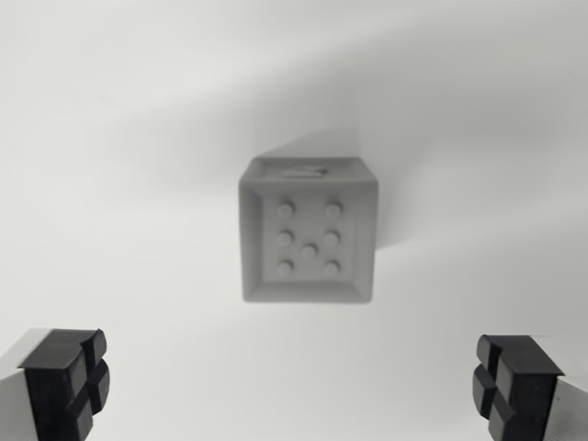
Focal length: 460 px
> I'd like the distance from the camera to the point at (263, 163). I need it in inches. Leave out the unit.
9.0
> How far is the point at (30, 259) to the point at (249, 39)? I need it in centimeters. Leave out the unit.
16.2
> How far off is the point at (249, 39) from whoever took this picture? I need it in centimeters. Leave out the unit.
21.4
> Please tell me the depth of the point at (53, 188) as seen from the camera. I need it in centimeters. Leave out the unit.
23.7
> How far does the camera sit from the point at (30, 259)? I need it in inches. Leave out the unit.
9.8
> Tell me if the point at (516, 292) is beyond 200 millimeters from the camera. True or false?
true
